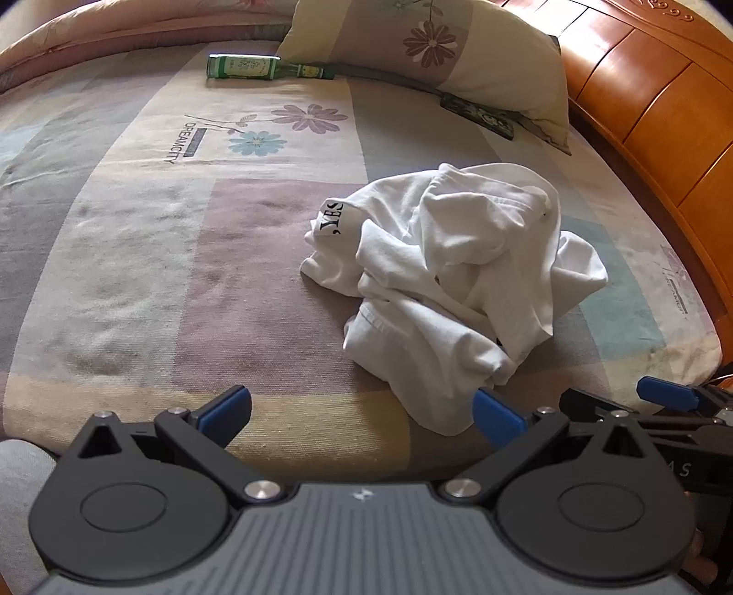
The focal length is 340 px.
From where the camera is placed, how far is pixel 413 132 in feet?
1.574

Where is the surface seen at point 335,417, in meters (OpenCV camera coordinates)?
(-0.019, 0.074, 0.226)

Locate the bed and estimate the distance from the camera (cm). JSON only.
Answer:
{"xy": [137, 256], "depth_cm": 25.0}

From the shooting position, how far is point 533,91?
57.2cm

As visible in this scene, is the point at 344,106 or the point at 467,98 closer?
the point at 344,106

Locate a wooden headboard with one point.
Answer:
(651, 91)

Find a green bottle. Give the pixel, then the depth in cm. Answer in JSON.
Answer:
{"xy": [261, 67], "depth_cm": 47.9}

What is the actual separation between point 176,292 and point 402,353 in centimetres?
18.1

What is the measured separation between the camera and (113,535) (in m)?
0.038

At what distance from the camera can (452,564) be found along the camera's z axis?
1.63 inches

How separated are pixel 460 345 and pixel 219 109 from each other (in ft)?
1.550

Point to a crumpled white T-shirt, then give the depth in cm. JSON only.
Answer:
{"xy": [449, 284], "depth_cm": 22.3}

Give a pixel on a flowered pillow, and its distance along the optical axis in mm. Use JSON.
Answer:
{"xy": [435, 50], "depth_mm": 519}

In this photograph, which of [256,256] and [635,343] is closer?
[256,256]

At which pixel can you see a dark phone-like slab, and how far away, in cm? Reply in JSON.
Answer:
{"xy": [479, 115], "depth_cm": 58.4}

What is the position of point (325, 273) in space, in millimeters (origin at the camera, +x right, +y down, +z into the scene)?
(-32, -29, 282)

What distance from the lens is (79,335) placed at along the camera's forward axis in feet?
0.659

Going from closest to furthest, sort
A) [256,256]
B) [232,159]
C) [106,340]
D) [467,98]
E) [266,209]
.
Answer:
[106,340] → [256,256] → [266,209] → [232,159] → [467,98]

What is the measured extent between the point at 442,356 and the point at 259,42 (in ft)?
2.873

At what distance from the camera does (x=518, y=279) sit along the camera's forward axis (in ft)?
0.704

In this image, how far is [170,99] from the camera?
1.346ft

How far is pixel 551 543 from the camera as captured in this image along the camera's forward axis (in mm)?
41

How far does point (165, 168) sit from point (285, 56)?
0.388 m
